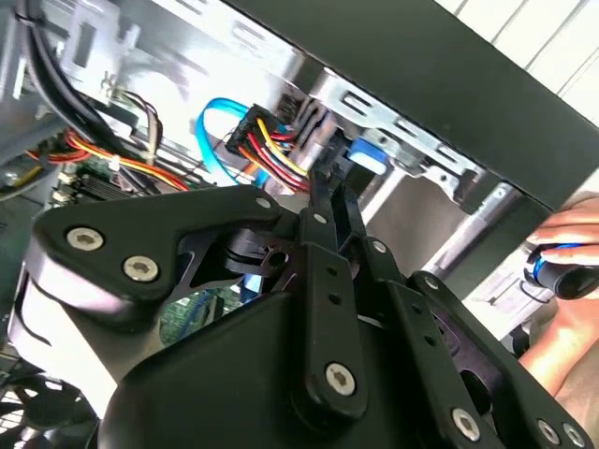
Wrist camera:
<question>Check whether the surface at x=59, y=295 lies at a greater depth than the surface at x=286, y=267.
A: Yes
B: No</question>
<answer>B</answer>
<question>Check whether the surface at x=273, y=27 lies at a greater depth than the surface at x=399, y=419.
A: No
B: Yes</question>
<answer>B</answer>
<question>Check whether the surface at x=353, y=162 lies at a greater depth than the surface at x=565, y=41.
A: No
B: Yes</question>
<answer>A</answer>
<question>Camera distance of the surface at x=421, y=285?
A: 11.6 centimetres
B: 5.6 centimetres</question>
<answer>A</answer>
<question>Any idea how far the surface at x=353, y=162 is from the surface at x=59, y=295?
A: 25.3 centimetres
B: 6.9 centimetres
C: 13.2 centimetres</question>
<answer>C</answer>
